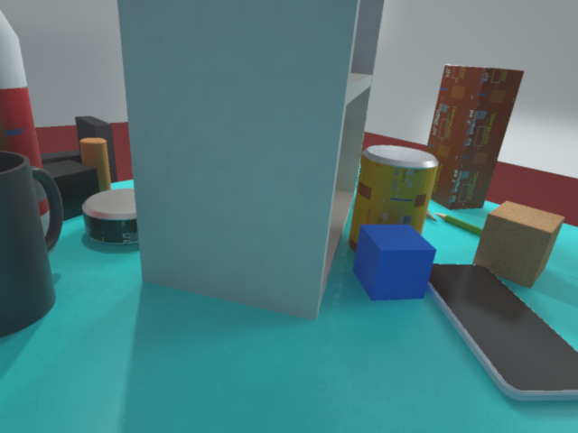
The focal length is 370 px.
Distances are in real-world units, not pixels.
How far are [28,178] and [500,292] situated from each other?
387 millimetres

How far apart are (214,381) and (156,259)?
0.401ft

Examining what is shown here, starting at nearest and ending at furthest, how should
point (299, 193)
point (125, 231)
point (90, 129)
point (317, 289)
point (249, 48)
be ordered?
point (249, 48), point (299, 193), point (317, 289), point (125, 231), point (90, 129)

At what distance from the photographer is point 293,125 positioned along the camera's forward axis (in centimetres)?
24.3

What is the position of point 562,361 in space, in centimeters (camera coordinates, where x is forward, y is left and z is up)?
(26.3, -19.1, -10.2)

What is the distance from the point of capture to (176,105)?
0.849 ft

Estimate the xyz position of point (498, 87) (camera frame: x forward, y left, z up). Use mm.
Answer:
(492, -274, 170)

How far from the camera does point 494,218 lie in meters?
0.371

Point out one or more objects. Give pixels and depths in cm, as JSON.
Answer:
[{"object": "mug", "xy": [25, 244], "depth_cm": 25.0}, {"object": "cube", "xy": [393, 262], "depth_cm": 31.3}, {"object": "phone", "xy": [506, 334], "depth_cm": 28.5}, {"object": "cylinder", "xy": [97, 160], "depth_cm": 46.1}]

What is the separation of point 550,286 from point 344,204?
24.3 centimetres

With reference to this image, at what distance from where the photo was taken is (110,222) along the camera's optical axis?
1.197 feet

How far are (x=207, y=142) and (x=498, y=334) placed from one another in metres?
0.259

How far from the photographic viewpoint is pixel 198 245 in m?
0.297

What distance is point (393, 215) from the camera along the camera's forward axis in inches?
14.11

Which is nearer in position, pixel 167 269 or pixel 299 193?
pixel 299 193

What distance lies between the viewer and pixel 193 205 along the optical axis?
0.934 ft

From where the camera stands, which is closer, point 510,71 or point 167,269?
point 167,269

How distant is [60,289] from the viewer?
307 mm
